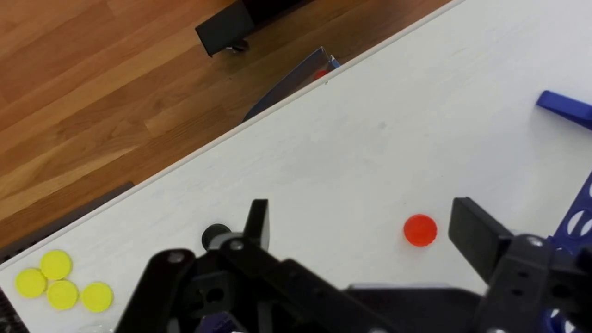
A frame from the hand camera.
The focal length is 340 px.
- Would the red disc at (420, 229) survive a crop that discards the right half of the image?
- No.
- If the blue grid board at (572, 236) were knocked straight sideways toward the closer of the photo's left and right edges, which edge would it head for, left or right?
- Right.
